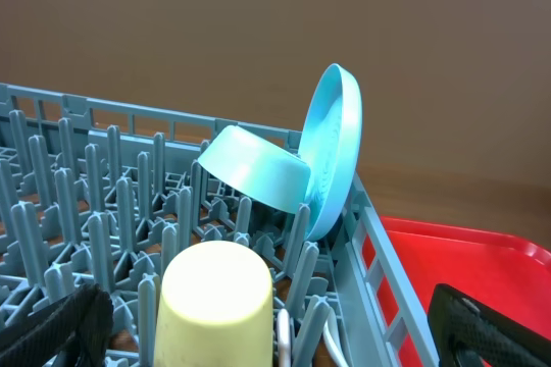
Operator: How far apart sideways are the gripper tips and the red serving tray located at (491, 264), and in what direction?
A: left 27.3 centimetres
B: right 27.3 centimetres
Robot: B
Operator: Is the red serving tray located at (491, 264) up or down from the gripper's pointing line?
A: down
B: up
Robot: A
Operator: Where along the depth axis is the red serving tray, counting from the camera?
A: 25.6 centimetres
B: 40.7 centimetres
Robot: B
